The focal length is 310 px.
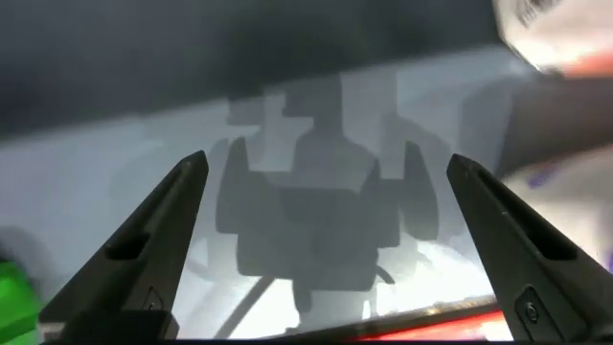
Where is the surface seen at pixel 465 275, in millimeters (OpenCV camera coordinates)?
(81, 50, 161)

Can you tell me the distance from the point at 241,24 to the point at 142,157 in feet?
0.309

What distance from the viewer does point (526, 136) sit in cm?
17.1

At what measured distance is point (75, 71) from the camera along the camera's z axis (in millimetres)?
180

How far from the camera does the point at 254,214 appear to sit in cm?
16.6

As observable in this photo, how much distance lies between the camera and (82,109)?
0.177 m

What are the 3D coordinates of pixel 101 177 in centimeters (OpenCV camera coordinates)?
(-11.2, 0.0, 17.1)

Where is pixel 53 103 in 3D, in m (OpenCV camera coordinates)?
(-0.144, -0.043, 0.178)

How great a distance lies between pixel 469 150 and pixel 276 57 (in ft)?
0.390

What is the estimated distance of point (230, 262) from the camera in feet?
0.532

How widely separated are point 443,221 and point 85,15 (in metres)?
0.235

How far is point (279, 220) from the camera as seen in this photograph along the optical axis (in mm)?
165

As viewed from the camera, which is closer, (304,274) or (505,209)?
(505,209)

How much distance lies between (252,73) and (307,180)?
6.9cm

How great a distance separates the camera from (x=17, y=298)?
0.159m

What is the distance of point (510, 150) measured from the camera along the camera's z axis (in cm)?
17.0

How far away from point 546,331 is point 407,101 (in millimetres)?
126

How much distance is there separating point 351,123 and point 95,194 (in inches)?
5.69

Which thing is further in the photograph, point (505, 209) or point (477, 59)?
point (477, 59)

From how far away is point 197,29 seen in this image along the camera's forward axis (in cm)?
18.2

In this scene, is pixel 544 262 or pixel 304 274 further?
pixel 304 274
